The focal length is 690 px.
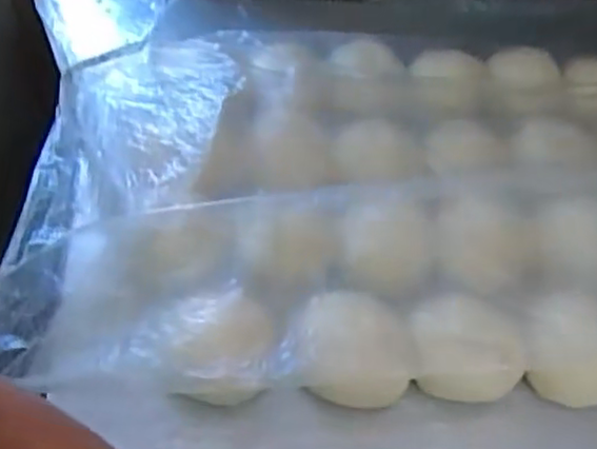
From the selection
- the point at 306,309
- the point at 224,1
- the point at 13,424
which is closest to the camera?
the point at 13,424

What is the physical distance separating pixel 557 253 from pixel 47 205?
17.83 inches

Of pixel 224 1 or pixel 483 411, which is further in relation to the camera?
pixel 224 1

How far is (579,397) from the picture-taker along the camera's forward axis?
58.4 cm

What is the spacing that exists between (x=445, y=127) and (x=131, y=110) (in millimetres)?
314

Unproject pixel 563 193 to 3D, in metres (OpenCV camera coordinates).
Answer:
(0.228, -0.027, 0.597)

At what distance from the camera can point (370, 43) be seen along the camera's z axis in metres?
0.745

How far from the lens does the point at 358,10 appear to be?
0.889 m

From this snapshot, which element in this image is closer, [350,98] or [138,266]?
[138,266]

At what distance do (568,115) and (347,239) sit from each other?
30.3 centimetres

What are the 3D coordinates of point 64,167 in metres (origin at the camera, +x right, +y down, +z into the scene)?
(-0.220, -0.054, 0.645)

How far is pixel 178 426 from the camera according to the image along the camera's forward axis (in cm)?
54.7

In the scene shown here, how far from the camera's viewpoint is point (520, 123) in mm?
708

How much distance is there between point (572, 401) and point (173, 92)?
1.495ft

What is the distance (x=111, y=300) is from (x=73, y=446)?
166mm

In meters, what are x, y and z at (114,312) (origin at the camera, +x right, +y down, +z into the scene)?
(-0.148, 0.071, 0.550)

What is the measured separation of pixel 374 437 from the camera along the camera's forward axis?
559mm

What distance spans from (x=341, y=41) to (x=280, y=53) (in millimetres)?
82

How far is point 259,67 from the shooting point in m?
0.682

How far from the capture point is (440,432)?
0.569 meters

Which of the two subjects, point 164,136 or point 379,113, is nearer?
point 164,136

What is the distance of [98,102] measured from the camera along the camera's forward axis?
2.214 ft

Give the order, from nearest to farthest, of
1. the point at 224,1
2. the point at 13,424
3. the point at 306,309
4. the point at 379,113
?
1. the point at 13,424
2. the point at 306,309
3. the point at 379,113
4. the point at 224,1
